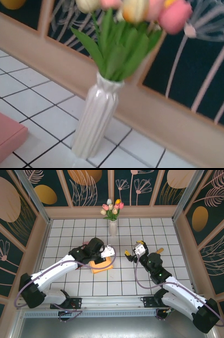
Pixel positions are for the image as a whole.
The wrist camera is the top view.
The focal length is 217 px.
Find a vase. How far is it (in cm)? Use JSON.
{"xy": [94, 119], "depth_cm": 39.7}
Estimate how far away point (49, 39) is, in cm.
70.6
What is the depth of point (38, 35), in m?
0.726
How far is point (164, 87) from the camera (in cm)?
55.4
